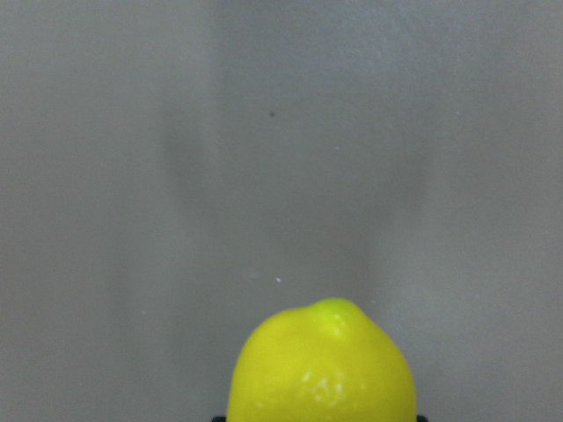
[INFO] camera-to-yellow lemon at (321, 366) distance: 14.2 cm.
[INFO] camera-to-pixel (310, 408) distance: 13.4 cm.
[INFO] camera-to-pixel (179, 209) distance: 24.3 cm.
[INFO] camera-to-pixel (362, 134) distance: 22.4 cm.
